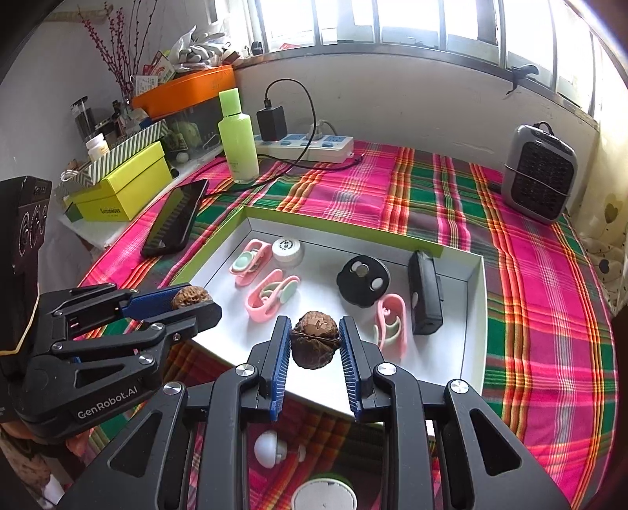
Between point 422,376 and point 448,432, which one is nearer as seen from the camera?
point 448,432

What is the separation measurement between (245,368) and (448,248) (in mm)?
178

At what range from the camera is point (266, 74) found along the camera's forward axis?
465 mm

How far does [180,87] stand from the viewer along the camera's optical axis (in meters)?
0.357

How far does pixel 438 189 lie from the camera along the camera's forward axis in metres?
0.304

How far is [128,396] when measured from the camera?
6.4 cm

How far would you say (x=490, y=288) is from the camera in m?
0.184

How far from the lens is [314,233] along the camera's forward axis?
0.233m

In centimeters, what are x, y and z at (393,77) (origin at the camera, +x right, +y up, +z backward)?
(17.4, 39.5, -37.9)

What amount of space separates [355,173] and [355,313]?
0.239m

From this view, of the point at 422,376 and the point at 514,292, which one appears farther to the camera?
the point at 514,292

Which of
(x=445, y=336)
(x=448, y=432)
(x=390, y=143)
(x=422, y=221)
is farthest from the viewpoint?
(x=390, y=143)

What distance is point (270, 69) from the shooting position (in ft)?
1.484

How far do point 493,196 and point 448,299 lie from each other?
0.790 feet

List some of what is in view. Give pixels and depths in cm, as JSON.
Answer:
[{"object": "black block", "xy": [425, 298], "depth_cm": 15.7}, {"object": "walnut", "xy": [190, 297], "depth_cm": 14.2}]

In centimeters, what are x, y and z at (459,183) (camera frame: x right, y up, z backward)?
(23.3, 12.7, -31.7)

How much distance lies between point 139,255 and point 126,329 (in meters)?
0.119

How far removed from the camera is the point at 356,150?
0.410 metres
